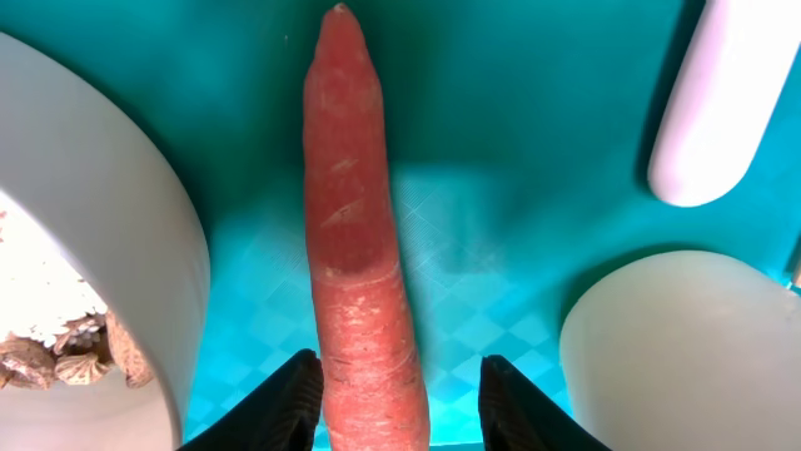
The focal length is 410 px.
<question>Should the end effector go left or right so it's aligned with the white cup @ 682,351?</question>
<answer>right</answer>
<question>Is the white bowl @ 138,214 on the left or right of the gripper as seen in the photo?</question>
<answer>left</answer>
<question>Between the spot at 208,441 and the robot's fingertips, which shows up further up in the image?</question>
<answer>the robot's fingertips</answer>
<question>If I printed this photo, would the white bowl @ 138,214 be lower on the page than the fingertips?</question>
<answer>no</answer>
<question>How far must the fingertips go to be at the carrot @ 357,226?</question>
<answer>about 1.5 in</answer>
